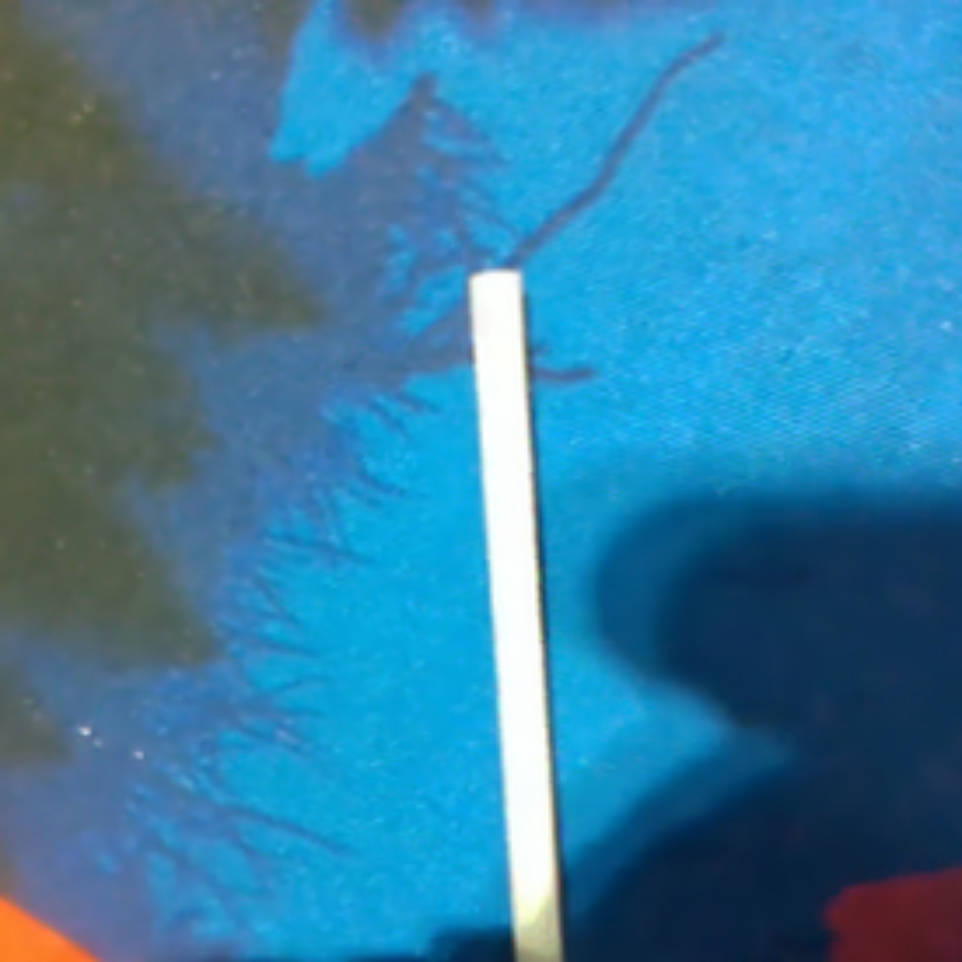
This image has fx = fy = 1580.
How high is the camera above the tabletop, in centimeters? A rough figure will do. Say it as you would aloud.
twenty-one centimetres
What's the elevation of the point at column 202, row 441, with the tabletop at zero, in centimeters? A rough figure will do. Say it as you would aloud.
zero centimetres
